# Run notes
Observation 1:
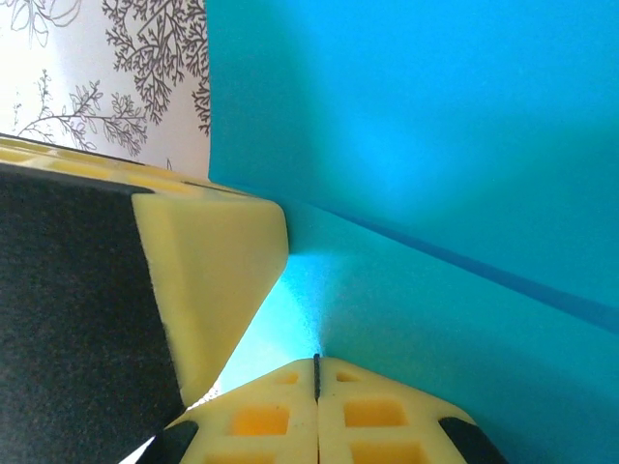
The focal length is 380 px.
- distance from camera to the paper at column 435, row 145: 61 mm.
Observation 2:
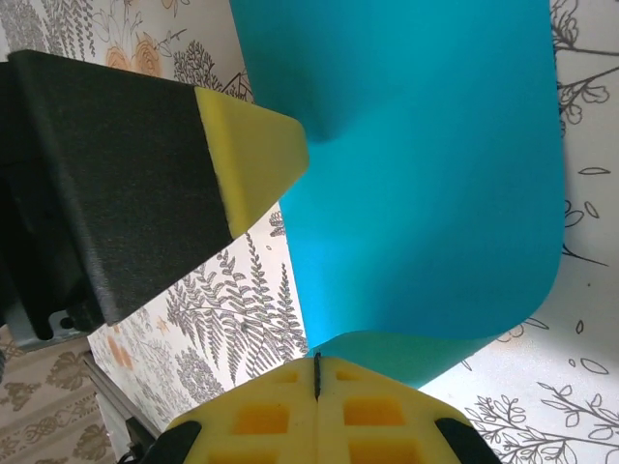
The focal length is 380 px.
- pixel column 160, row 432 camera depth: 394 mm.
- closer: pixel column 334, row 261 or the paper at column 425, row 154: The paper at column 425, row 154.
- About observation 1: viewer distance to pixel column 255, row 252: 71 mm.
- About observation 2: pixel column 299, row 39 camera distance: 119 mm.
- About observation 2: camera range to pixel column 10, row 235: 84 mm.
